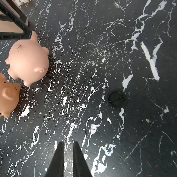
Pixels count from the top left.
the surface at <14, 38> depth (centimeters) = 14.8
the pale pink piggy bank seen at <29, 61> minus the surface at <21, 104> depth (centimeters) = -7.1
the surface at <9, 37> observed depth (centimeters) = 14.1
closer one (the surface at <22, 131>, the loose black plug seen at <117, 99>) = loose black plug seen at <117, 99>
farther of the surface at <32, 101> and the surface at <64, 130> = surface at <32, 101>
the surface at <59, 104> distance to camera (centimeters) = 25.0
